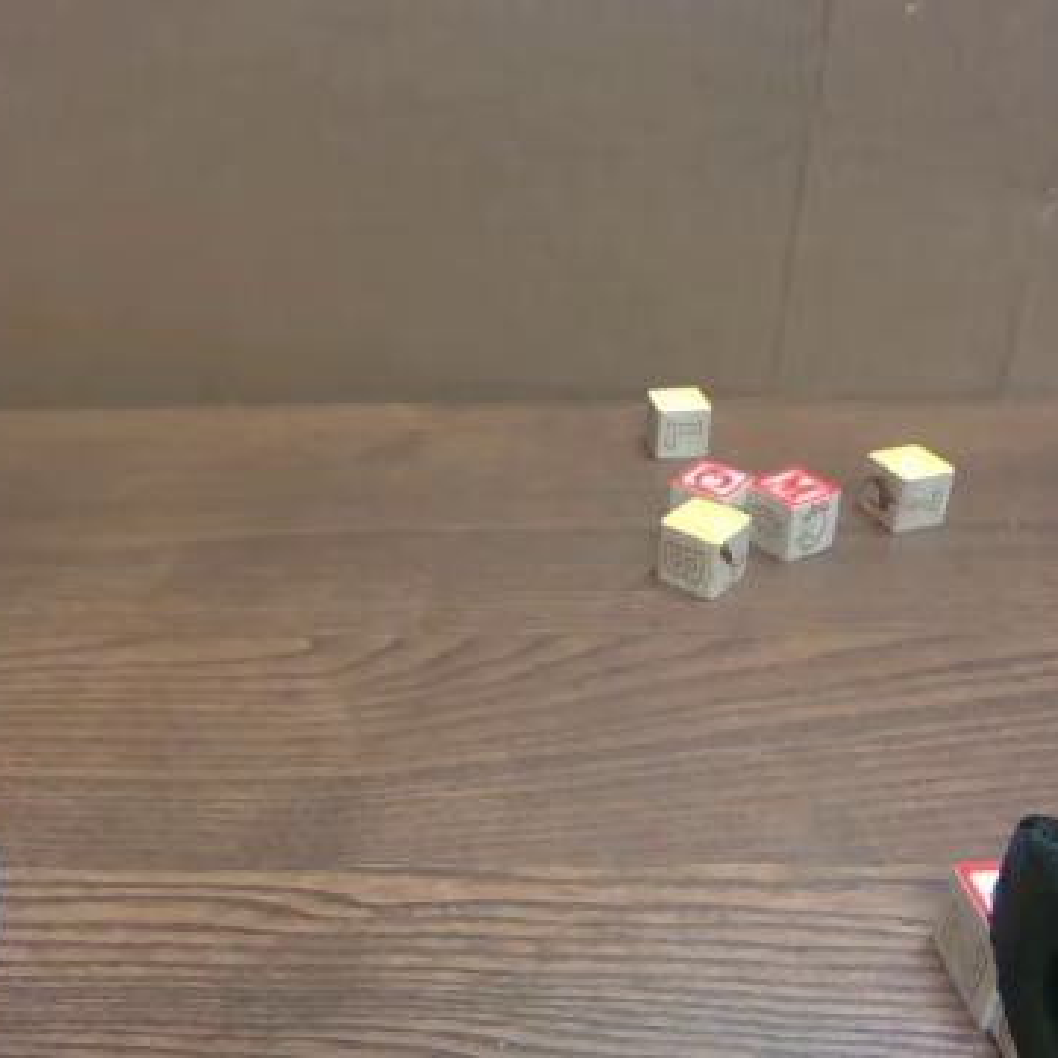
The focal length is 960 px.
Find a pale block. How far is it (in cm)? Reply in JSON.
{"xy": [789, 498], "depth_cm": 43.5}
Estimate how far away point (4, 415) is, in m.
0.619
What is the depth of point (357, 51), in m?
0.529
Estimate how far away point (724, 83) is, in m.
0.525
